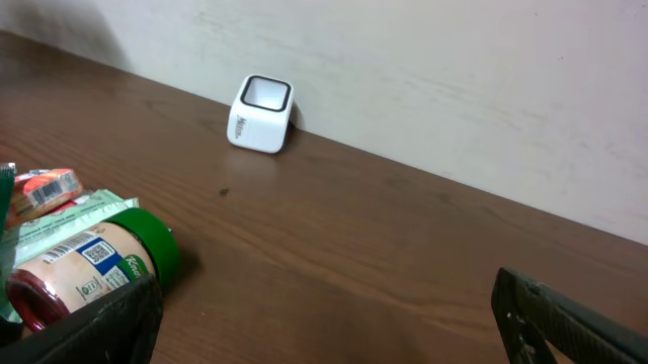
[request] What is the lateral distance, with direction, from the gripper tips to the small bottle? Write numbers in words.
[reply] Left thirteen centimetres.
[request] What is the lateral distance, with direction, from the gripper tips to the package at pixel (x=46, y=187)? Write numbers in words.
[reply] Left twenty-five centimetres.
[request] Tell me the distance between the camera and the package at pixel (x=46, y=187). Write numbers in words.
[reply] Twenty-nine centimetres.
